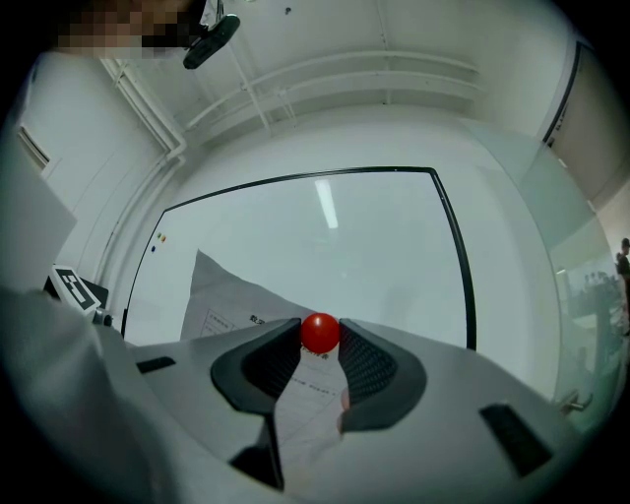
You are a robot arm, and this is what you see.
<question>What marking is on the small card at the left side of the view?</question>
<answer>It has a blocky black-and-white pattern, like a printed square marker.</answer>
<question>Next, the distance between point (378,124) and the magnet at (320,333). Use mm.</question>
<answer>1545 mm</answer>
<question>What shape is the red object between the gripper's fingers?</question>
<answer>Round, like a ball</answer>
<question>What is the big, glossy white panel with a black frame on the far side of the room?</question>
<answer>A whiteboard</answer>
